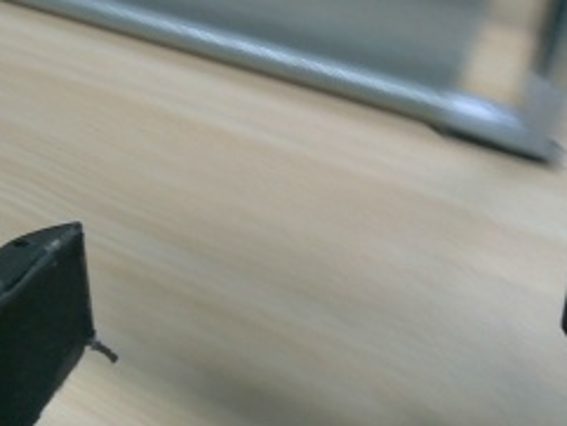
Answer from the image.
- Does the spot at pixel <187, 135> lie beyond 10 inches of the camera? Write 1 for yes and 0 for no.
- 0
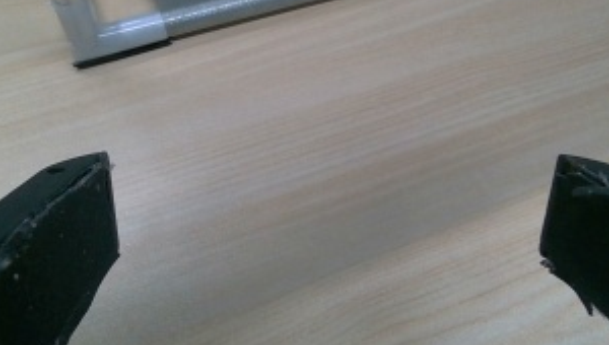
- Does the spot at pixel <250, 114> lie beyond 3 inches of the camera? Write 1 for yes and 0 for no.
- 1
